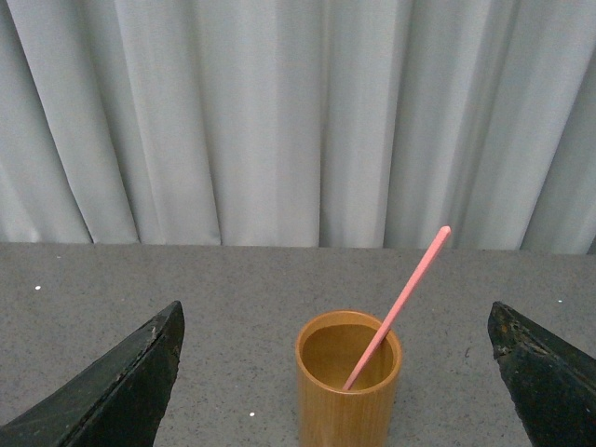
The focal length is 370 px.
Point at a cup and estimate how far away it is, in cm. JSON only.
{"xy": [336, 418], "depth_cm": 27.2}
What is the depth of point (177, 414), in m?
0.374
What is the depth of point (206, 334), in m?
0.466
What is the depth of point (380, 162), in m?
0.558
